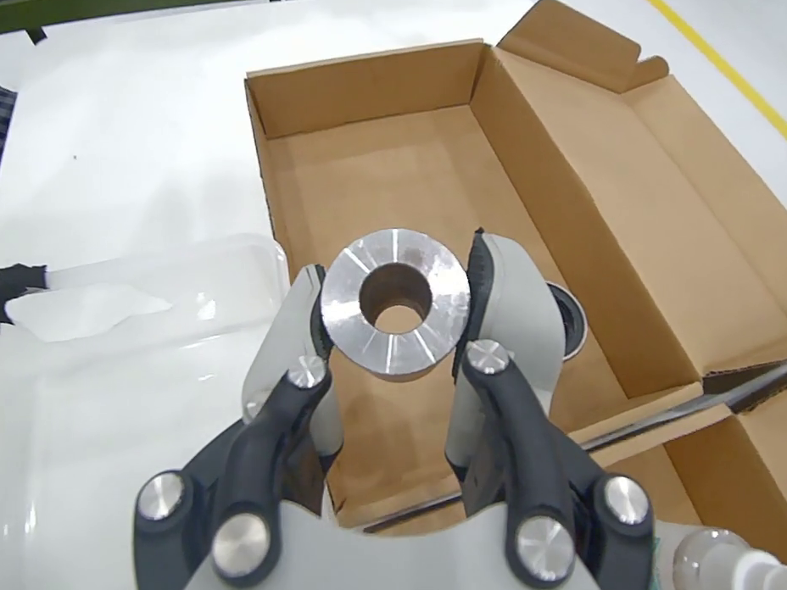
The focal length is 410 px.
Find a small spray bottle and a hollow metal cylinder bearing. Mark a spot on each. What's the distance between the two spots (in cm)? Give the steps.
Small spray bottle: pixel (710, 581), depth ~ 14.4 cm
Hollow metal cylinder bearing: pixel (393, 266), depth ~ 11.2 cm
Offset in the image plane ~ 17.2 cm
Depth offset = 14.4 - 11.2 = 3.2 cm
Distance = sqrt(offset in the image plane**2 + depth offset**2) = sqrt(17.2**2 + 3.2**2) = 17.5 cm
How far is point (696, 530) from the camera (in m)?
0.164
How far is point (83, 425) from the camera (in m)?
0.256
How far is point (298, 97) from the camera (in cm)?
34.5
